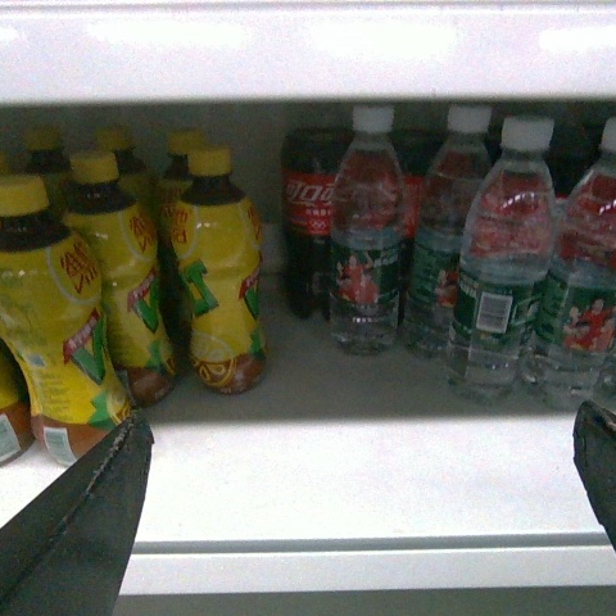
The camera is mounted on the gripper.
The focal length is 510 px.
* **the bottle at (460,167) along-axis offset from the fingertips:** 13.3 inches
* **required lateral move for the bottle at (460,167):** right
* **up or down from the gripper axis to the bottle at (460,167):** down
